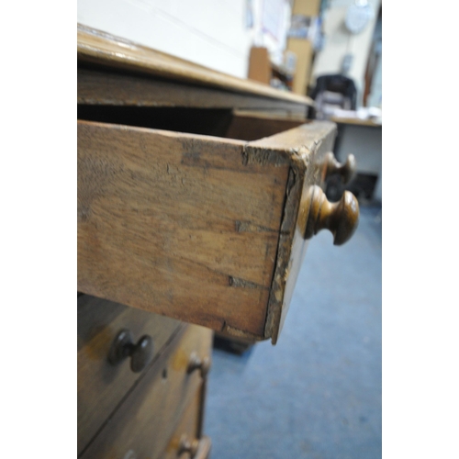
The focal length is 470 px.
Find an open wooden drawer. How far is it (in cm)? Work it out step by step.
Pixel: (202, 210)
Edge pixels: (78, 199), (356, 224)
Size in pixels = sqrt((356 - 78)^2 + (224 - 199)^2) = 279 px
Real size: about 23.0 cm
Depth = focal length * real size / size in pixels = 470 * 23.0 / 279 = 38.7 cm
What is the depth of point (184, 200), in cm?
37.4
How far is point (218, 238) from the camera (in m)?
0.375
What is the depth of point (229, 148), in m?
0.354
